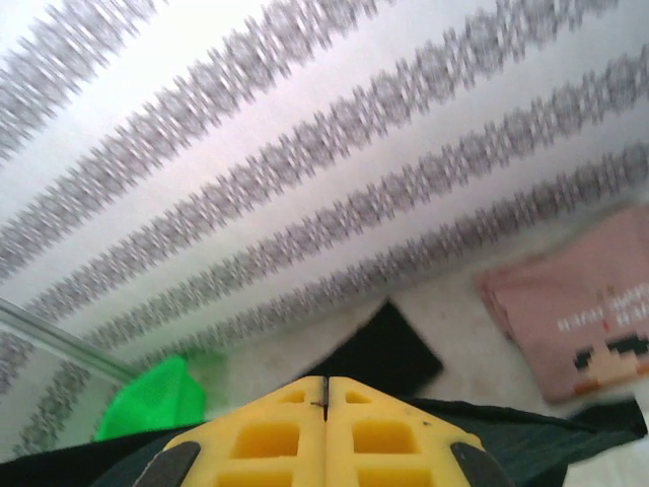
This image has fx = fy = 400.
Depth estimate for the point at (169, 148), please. 56.0 cm or so.
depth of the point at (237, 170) 58.3 cm, roughly.
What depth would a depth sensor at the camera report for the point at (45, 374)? The camera is 84.9 cm from the point at (45, 374).
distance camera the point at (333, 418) It's 7.1 cm away.
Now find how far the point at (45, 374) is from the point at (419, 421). Roughly 102.4 cm in a straight line.
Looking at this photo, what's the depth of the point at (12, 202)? Close to 63.6 cm.
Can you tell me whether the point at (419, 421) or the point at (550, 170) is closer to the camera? That's the point at (419, 421).
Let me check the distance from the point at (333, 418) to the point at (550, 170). I'd say 60.0 cm.
